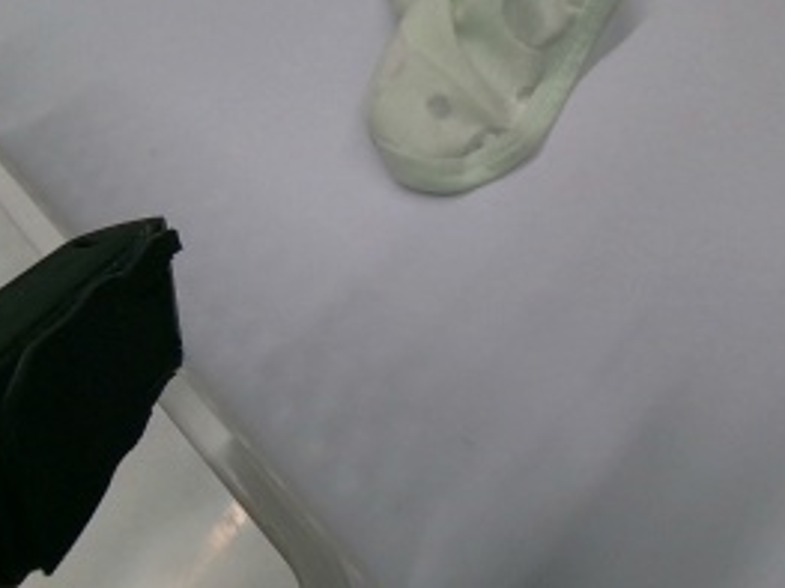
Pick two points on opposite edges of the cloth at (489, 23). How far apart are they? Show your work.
Real size ≈ 8.4 cm
Edge pixels: (393, 5), (595, 44)
Size in pixels = √((595 - 393)² + (44 - 5)²) = 206 px
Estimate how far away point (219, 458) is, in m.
0.105
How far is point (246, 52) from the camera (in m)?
0.279
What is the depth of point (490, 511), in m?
0.170
